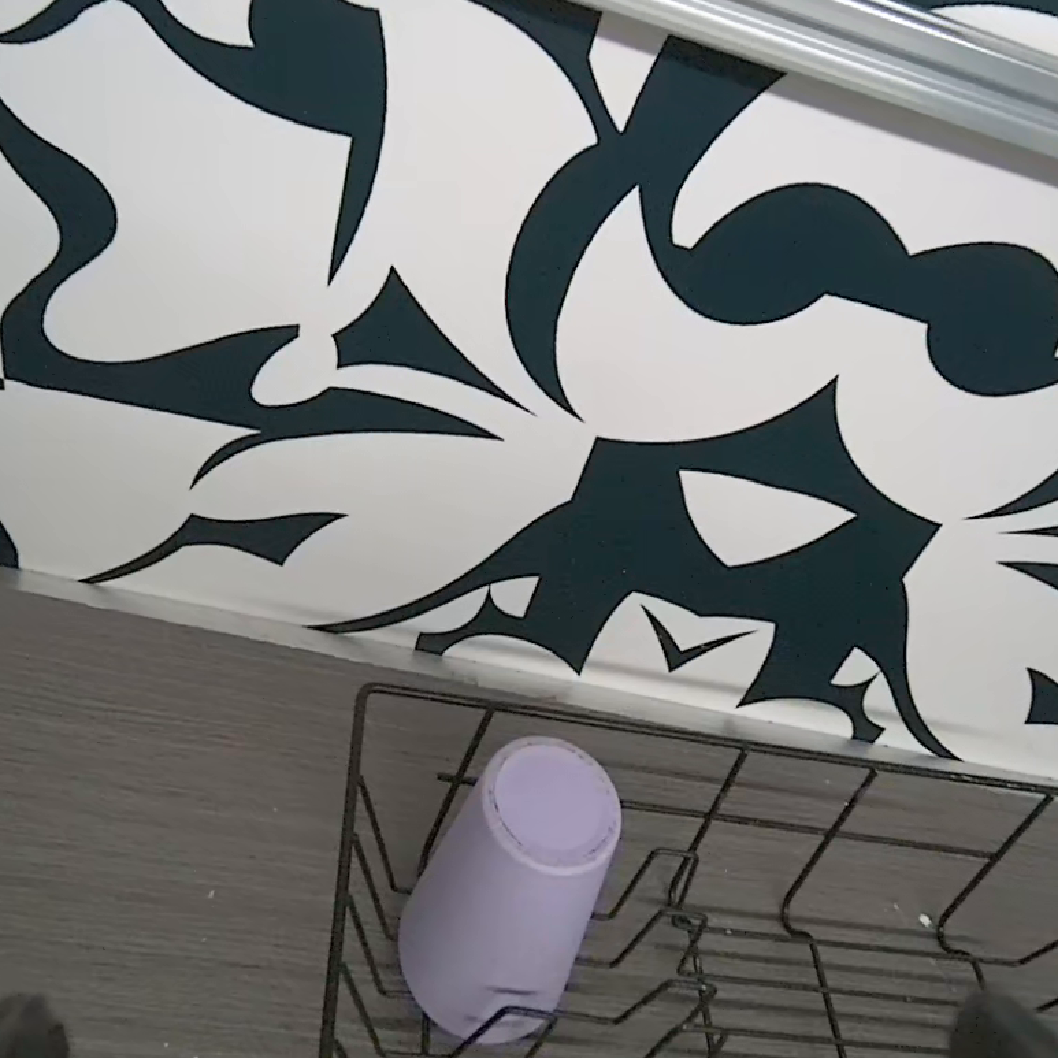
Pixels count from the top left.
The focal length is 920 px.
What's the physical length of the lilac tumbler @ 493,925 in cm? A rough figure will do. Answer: Somewhere around 14 cm.
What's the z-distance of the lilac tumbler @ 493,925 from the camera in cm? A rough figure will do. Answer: Looks like 38 cm.
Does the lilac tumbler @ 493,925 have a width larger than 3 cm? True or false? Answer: true
